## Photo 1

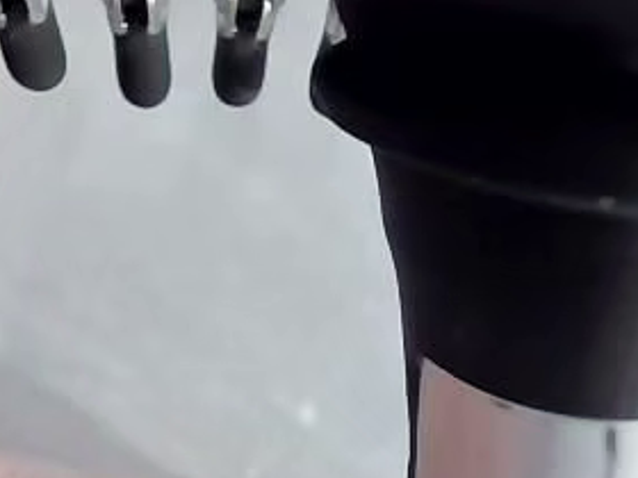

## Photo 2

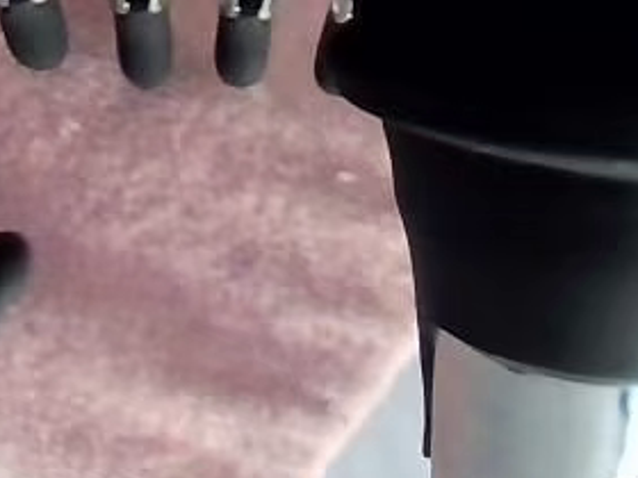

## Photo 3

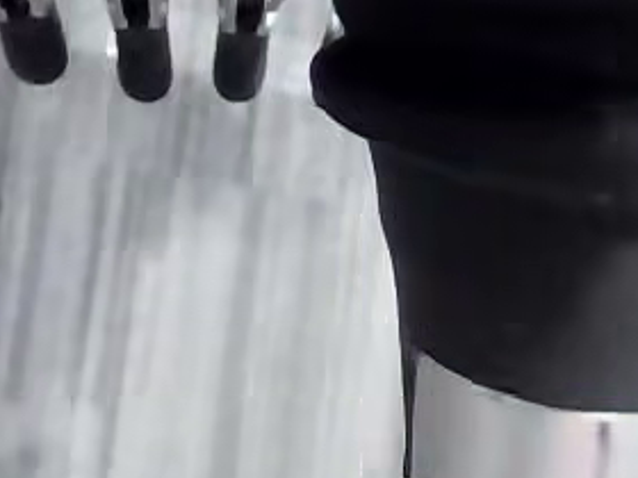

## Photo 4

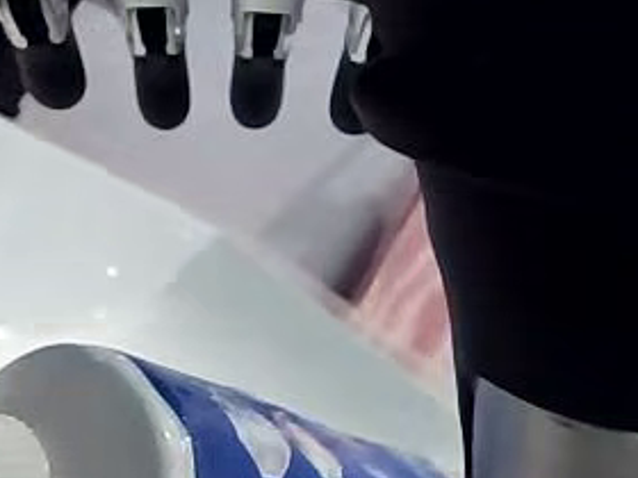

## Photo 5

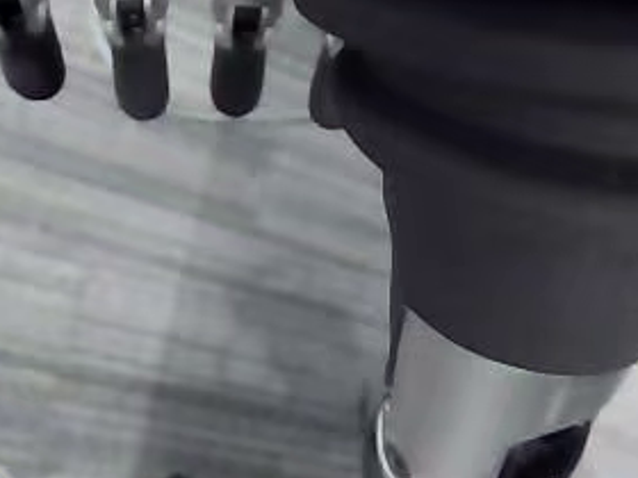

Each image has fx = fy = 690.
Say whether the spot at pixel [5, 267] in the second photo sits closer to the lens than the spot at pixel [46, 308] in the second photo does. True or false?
true
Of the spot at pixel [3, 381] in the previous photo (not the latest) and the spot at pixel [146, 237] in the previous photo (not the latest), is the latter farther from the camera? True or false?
true
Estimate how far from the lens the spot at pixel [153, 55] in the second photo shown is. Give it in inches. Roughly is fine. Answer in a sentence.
In camera coordinates, the spot at pixel [153, 55] in the second photo shown has a depth of 7in.
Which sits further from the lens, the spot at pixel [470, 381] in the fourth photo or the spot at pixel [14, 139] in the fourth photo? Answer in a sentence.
Looking at the spot at pixel [14, 139] in the fourth photo and the spot at pixel [470, 381] in the fourth photo, the one further back is the spot at pixel [14, 139] in the fourth photo.
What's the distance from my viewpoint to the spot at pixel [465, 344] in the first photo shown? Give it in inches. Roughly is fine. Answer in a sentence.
The spot at pixel [465, 344] in the first photo shown sits 3in from the camera.
